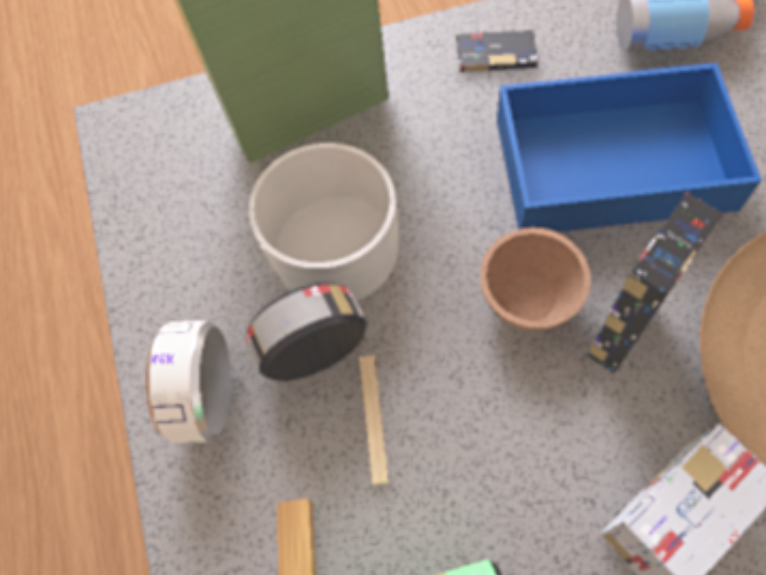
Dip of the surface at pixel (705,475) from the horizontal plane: 0 deg
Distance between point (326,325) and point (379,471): 11.6 cm
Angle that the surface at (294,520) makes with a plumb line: 90 deg
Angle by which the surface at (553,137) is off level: 0 deg
